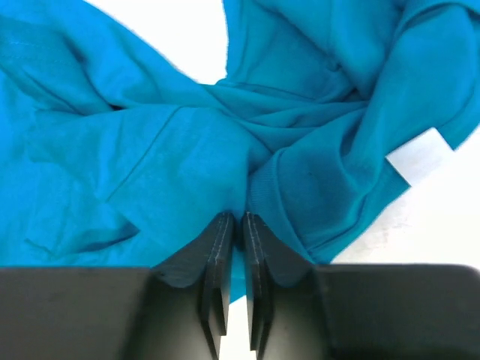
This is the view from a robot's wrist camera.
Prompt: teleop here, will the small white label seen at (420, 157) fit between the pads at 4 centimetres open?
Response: yes

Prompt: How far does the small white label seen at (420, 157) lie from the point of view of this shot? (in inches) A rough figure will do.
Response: about 5 inches

